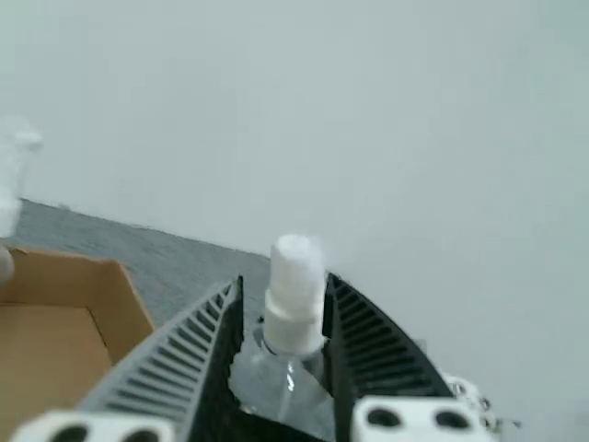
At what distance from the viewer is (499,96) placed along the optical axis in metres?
0.561

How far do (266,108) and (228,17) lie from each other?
0.104 meters

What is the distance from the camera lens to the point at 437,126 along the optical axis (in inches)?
22.98

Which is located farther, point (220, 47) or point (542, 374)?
point (542, 374)

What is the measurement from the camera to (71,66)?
367mm

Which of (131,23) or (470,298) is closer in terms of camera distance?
(131,23)

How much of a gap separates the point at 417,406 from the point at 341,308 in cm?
3.6

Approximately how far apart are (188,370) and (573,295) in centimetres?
64.1

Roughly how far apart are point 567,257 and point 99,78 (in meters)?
0.613

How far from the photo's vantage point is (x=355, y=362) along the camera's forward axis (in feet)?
0.283

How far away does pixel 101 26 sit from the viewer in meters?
0.359

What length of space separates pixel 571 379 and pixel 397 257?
288mm

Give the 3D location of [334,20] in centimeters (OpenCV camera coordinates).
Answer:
(5.3, -21.3, 45.0)

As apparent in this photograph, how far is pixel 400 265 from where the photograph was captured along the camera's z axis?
26.31 inches

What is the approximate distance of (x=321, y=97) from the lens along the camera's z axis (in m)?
0.508

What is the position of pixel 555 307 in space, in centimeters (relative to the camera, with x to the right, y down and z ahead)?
(36.9, 12.0, 57.1)

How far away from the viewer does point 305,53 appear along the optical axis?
46.7cm

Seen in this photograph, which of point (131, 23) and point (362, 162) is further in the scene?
point (362, 162)

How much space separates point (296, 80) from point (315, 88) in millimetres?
28

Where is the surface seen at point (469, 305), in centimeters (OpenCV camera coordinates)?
(27.7, 12.9, 62.9)

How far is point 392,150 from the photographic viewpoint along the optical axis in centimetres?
58.5
